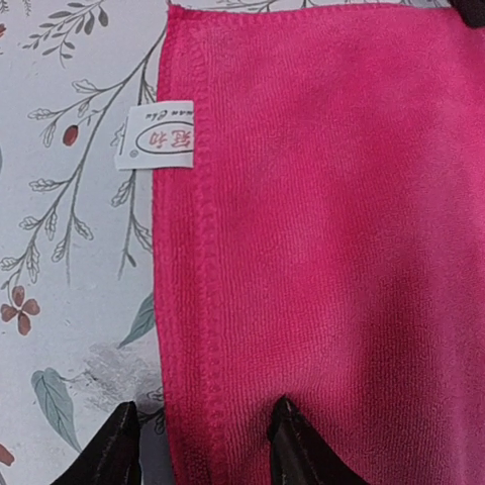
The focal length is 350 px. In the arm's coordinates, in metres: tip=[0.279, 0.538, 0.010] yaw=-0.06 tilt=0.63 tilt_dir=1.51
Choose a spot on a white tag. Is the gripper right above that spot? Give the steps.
White tag: pixel (159, 136)
Where the gripper would land: (204, 416)
Gap right in the picture ≈ -0.012 m
Gap up in the picture ≈ 0.088 m
Picture right, in the arm's axes = (cos(yaw), sin(yaw)) = (cos(-0.06), sin(-0.06)) = (0.998, -0.060)
Picture up, in the arm's axes = (-sin(yaw), cos(yaw)) = (0.060, 0.998)
Move = gap right × picture right + gap up × picture up = -0.012 × (0.998, -0.060) + 0.088 × (0.060, 0.998) = (-0.007, 0.089) m
New position = tip + move = (0.279, 0.538) + (-0.007, 0.089) = (0.272, 0.627) m
Distance to move = √((-0.007)² + 0.089²) = 0.089 m
Lined up (within 0.02 m)? 0.089 ≥ 0.02, so no
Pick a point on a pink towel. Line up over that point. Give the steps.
Pink towel: pixel (337, 237)
Where the gripper would land: (204, 416)
Gap right in the picture ≈ 0.042 m
Gap up in the picture ≈ 0.053 m
Picture right, in the arm's axes = (cos(yaw), sin(yaw)) = (cos(-0.06), sin(-0.06)) = (0.998, -0.060)
Picture up, in the arm's axes = (-sin(yaw), cos(yaw)) = (0.060, 0.998)
Move = gap right × picture right + gap up × picture up = 0.042 × (0.998, -0.060) + 0.053 × (0.060, 0.998) = (0.045, 0.050) m
New position = tip + move = (0.279, 0.538) + (0.045, 0.050) = (0.324, 0.588) m
Distance to move = √(0.045² + 0.050²) = 0.067 m
Lined up before moving (within 0.02 m)? 0.067 ≥ 0.02, so no
